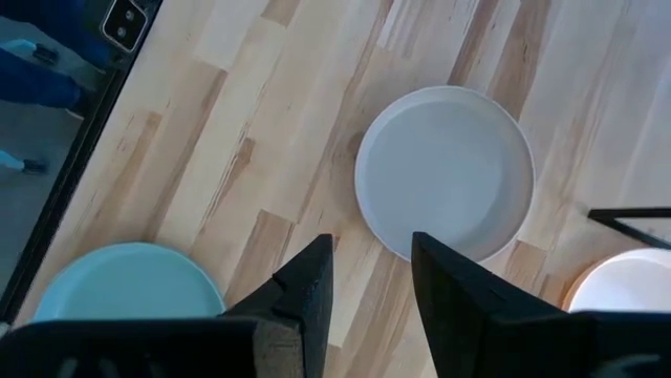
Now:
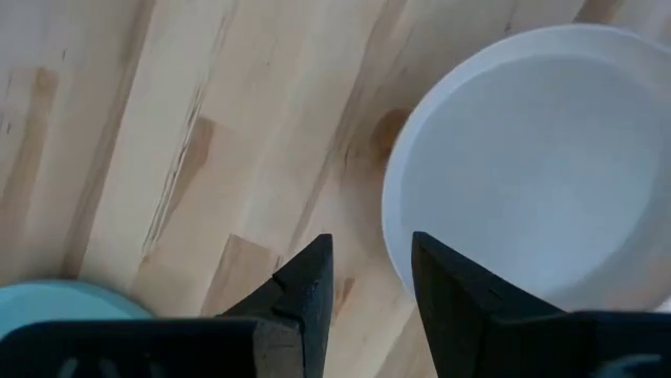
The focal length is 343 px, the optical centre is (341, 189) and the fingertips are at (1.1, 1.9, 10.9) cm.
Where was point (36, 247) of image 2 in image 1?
[126, 223]
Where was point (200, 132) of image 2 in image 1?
[246, 146]
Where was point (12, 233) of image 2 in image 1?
[111, 215]
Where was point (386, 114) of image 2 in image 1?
[354, 134]
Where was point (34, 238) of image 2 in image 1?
[126, 218]
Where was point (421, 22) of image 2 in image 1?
[370, 86]
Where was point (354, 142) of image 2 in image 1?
[337, 149]
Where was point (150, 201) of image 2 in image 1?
[209, 191]
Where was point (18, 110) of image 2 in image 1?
[132, 137]
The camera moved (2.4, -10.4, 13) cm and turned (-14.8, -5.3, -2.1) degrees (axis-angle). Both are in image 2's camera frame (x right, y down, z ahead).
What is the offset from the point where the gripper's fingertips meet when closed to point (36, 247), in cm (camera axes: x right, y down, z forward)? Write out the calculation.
Match in image 1: (126, 223)
Lens distortion: small
Corrected for the turn = (126, 223) rotated by (14.8, 5.3, 2.1) degrees = (167, 127)
Shift in x = 167 - 36 = 131 px
Pixels from centre = 167 - 341 = -174 px
Depth = (focal length * move right - pixels from centre * move ahead) / shift = (343 * 2.4 - (-174) * 13) / 131 = (823.2 - (-2262)) / 131 = 3085.2 / 131 = 23.6 cm
Right of the camera: about -21.3 cm
Down from the camera: about 4.0 cm
From the fingertips = (right, down, depth) - fingertips = (-21.3, 4.0, 23.6) - (1.1, 1.9, 10.9) = (-22.4, 2.1, 12.7) cm
Between the fingers? no
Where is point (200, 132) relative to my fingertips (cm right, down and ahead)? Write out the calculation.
Match in image 1: (246, 146)
Lens distortion: small
Corrected for the turn = (246, 146) rotated by (14.8, 5.3, 2.1) degrees = (278, 50)
Shift in y = 50 - 132 = -82 px
Pixels from centre = 50 - 189 = -139 px
Depth = (focal length * move down - pixels from centre * move ahead) / shift = (343 * (-10.4) - (-139) * 13) / (-82) = (-3567.2 - (-1807)) / (-82) = -1760.2 / (-82) = 21.5 cm
Right of the camera = (x - centre x) * depth / focal length = (200 - 341) * 21.5 / 343 = -8.8 cm
Down from the camera = (y - centre y) * depth / focal length = (132 - 189) * 21.5 / 343 = -3.6 cm
From the fingertips = (right, down, depth) - fingertips = (-8.8, -3.6, 21.5) - (1.1, 1.9, 10.9) = (-9.9, -5.5, 10.6) cm
Between the fingers? no
